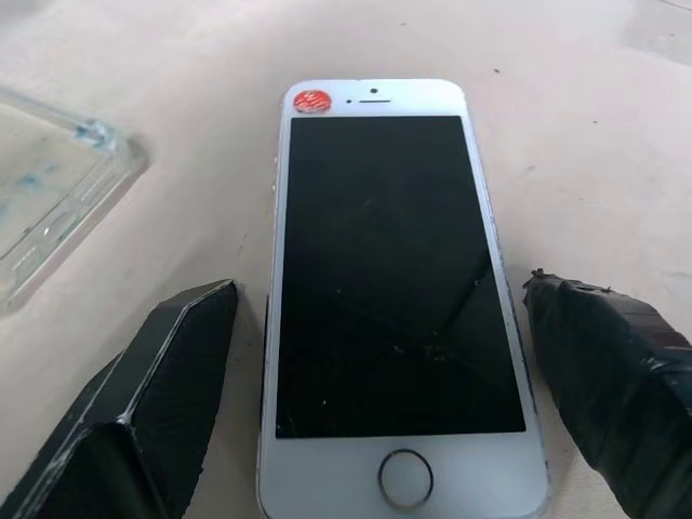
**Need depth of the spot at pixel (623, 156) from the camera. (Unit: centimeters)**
approximately 12.0 cm

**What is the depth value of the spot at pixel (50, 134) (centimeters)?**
approximately 12.0 cm

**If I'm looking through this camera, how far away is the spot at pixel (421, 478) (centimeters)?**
approximately 7.3 cm

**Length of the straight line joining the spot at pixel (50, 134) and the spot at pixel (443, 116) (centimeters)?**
approximately 11.2 cm

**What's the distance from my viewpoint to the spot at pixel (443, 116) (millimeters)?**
approximately 119 mm

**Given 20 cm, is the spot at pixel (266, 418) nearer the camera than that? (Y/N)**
Y

